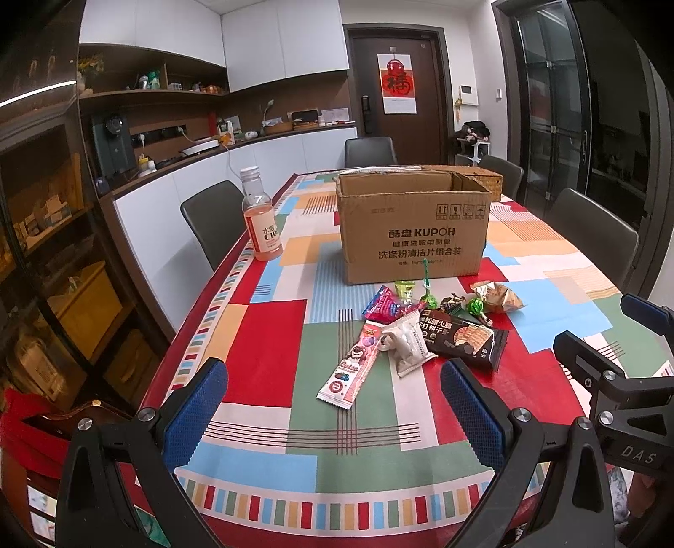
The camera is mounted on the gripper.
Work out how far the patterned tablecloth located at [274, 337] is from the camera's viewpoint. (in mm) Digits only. 347
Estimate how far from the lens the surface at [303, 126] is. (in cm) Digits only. 191.9
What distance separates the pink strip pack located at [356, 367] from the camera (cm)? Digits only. 27.9
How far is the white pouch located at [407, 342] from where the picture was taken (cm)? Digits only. 27.0
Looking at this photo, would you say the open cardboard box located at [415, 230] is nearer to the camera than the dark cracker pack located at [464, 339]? no
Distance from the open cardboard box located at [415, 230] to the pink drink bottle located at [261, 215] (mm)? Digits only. 294
